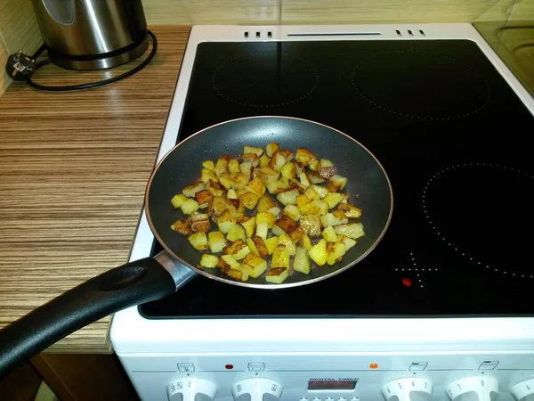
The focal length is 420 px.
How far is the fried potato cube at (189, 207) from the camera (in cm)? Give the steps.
Edge pixels: (182, 212), (197, 202)
Real size: about 2.5 cm
Apparent size = sqrt((197 - 182)^2 + (212 - 202)^2) = 18 px
Depth = focal length * real size / apparent size = 420 * 2.5 / 18 = 58.3 cm
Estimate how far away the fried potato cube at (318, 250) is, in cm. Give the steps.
Edge pixels: (320, 239), (320, 265)
Real size: about 3.3 cm
Apparent size = 265 - 239 = 26 px
Depth = focal length * real size / apparent size = 420 * 3.3 / 26 = 53.3 cm
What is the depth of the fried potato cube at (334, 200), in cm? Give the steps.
Edge pixels: (328, 207), (346, 195)
Real size: about 3.0 cm
Apparent size = sqrt((346 - 328)^2 + (207 - 195)^2) = 22 px
Depth = focal length * real size / apparent size = 420 * 3.0 / 22 = 57.3 cm
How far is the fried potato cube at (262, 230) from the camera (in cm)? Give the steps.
Edge pixels: (263, 221), (263, 239)
Real size: about 2.4 cm
Apparent size = 239 - 221 = 18 px
Depth = focal length * real size / apparent size = 420 * 2.4 / 18 = 56.0 cm
